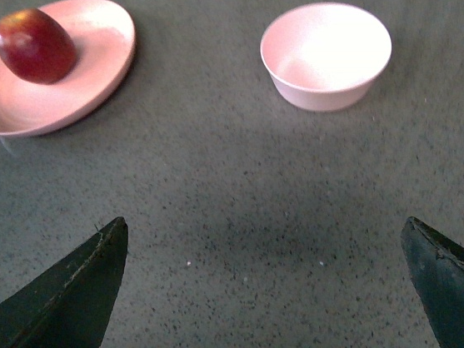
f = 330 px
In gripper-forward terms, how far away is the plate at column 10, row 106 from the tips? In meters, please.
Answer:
~0.287 m
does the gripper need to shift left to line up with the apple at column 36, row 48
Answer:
Yes
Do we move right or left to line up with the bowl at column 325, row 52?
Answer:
Right
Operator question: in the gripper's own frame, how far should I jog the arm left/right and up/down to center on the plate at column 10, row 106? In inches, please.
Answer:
Left 10.9 in and down 3.1 in
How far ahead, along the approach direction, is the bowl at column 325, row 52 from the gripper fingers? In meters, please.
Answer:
~0.298 m
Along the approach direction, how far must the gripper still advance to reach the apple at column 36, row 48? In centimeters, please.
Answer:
~29.8 cm
